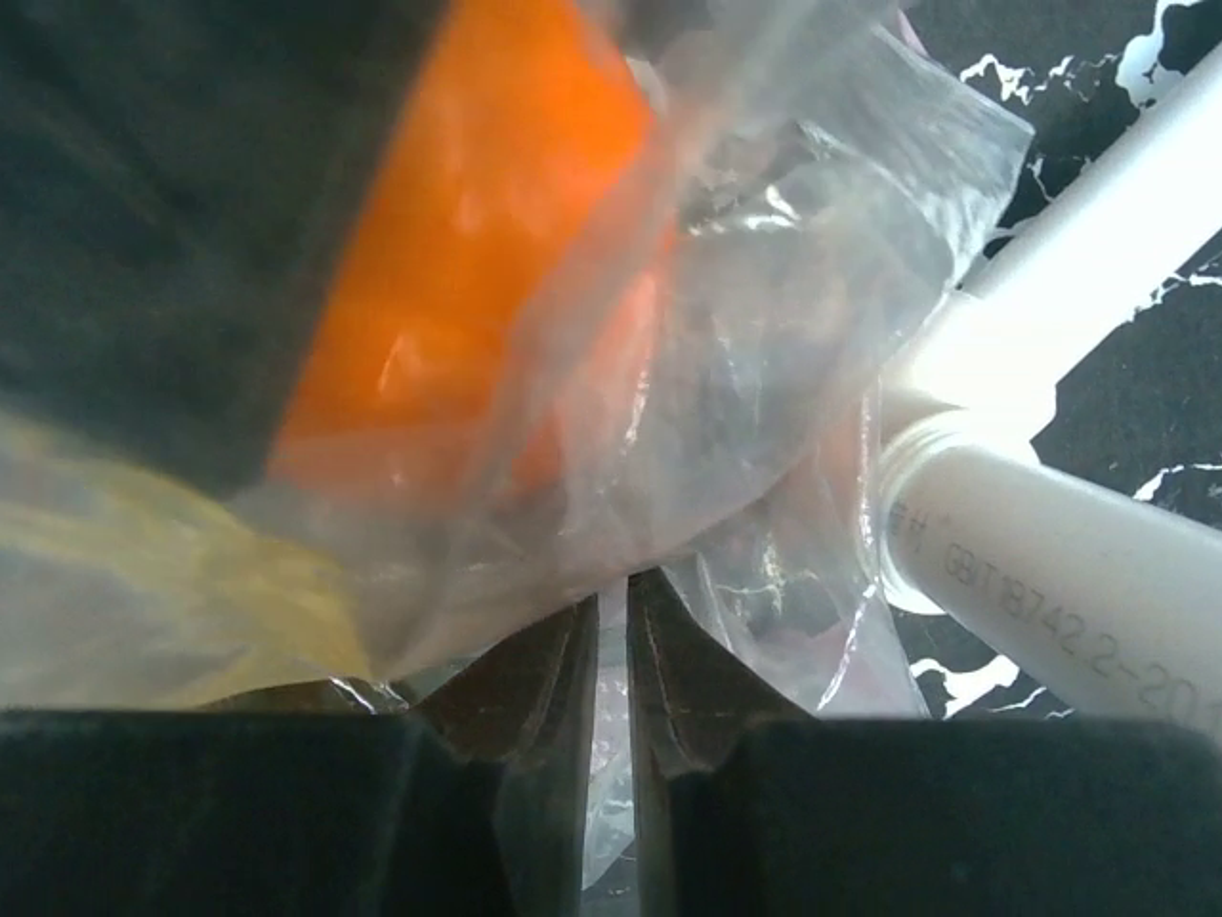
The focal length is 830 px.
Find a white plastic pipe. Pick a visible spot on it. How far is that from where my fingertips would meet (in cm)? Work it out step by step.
Where the fingertips would meet: at (609, 573), depth ≈ 14.9 cm
White plastic pipe: at (1066, 285), depth ≈ 15.2 cm
Forward = object depth - fingertip depth = 15.2 - 14.9 = 0.3 cm
Right of the fingertips ≈ 8.4 cm
Down from the fingertips ≈ -5.3 cm
Distance = √(forward² + right² + down²) = √(0.3² + 8.4² + (-5.3)²) = 9.9 cm
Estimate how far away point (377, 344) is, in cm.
12.8
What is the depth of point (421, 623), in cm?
16.0
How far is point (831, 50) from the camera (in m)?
0.160
